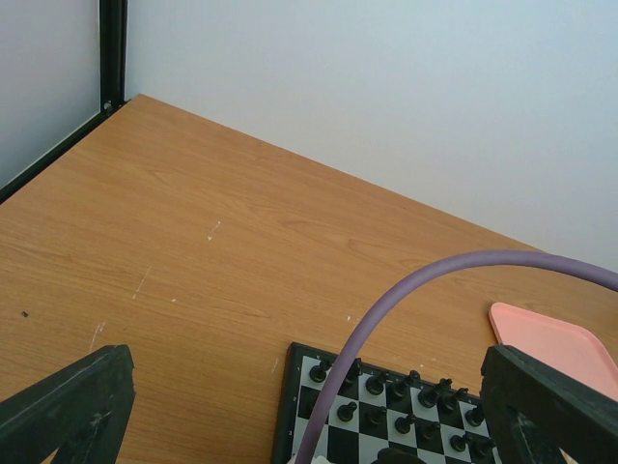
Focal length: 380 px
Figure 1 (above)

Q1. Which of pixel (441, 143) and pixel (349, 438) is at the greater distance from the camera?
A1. pixel (441, 143)

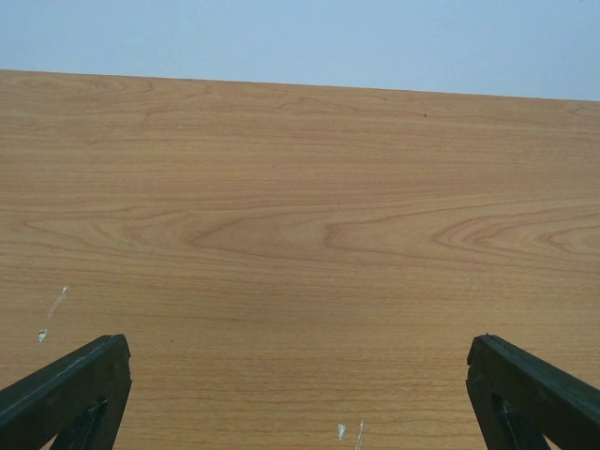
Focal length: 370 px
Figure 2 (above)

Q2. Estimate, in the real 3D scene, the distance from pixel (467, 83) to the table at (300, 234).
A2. 0.275 m

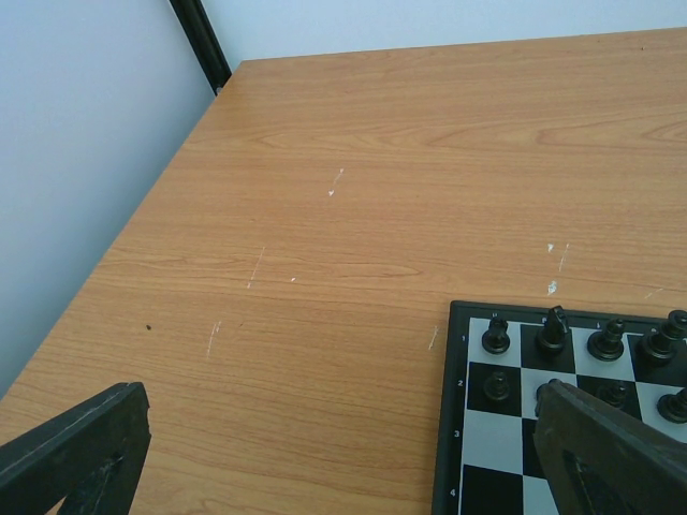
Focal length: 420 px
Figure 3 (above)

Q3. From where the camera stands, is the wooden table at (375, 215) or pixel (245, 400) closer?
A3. pixel (245, 400)

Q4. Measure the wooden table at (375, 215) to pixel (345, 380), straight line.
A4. 0.160 m

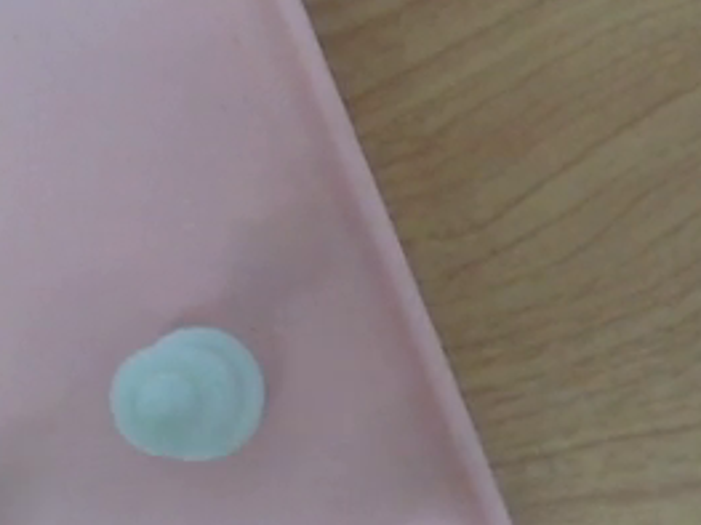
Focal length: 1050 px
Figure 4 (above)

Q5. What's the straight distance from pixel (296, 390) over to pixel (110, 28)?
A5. 0.062 m

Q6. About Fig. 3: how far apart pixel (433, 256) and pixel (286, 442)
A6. 0.182 m

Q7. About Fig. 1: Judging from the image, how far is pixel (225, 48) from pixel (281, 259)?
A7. 0.361 m

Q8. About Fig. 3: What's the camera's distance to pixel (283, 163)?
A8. 0.466 m

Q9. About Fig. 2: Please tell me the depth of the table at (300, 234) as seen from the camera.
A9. 0.297 m

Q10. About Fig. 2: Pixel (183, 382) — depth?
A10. 0.230 m

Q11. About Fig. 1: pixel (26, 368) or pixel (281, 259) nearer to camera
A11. pixel (26, 368)

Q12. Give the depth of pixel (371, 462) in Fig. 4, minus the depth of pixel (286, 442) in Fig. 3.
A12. -0.127 m

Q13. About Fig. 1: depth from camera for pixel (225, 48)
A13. 0.606 m

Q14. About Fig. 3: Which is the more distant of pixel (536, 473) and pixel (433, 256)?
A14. pixel (433, 256)

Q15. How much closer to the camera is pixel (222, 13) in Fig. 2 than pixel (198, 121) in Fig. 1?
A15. 0.329 m

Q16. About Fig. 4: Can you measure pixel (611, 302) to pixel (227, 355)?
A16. 0.058 m

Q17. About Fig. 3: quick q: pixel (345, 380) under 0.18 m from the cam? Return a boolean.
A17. false

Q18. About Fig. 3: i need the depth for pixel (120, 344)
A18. 0.357 m

